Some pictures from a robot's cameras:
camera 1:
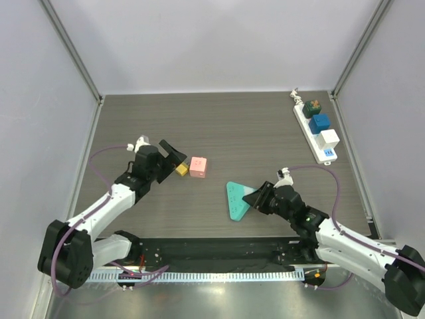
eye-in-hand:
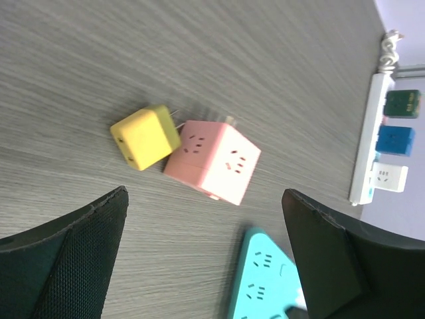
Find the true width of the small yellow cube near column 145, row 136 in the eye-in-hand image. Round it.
approx. 5cm
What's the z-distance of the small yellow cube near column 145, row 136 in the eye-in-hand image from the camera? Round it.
approx. 20cm
